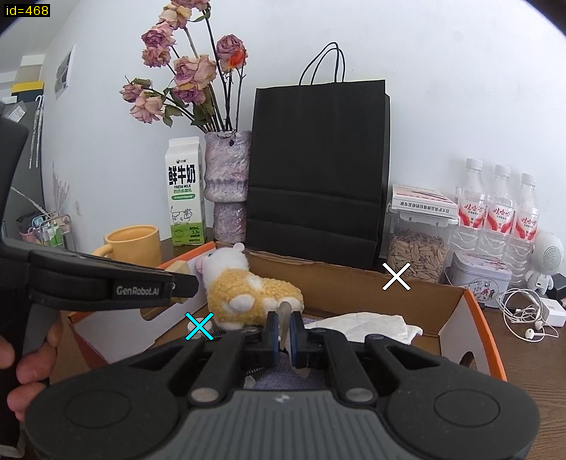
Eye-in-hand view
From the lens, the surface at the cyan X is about 11 in away.
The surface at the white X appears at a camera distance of 11 in.
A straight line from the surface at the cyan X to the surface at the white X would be 9 in long.
